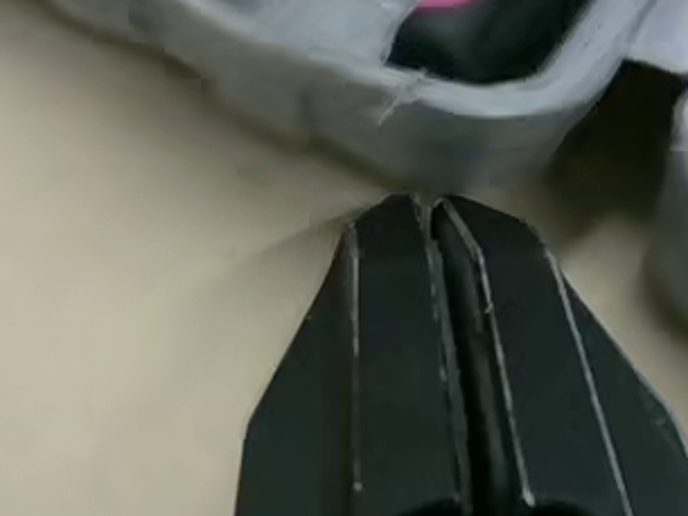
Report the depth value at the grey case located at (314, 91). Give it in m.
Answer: 0.095m
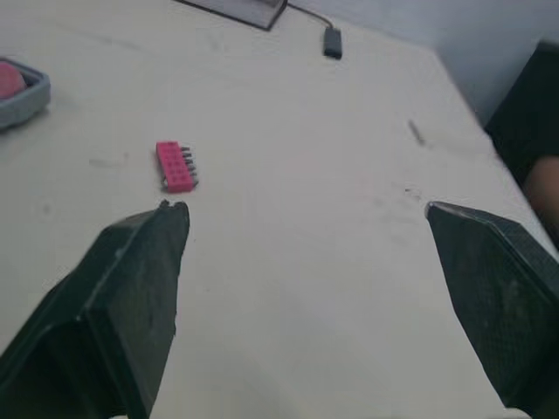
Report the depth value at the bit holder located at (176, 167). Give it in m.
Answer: 0.267m
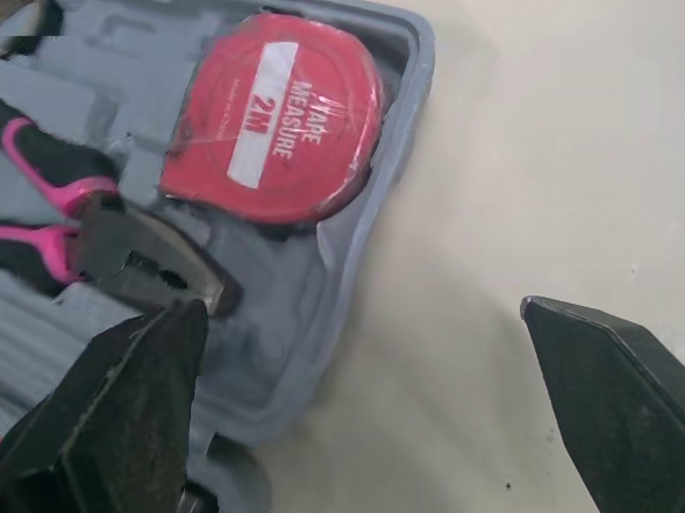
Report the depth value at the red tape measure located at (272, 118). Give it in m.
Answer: 0.119m
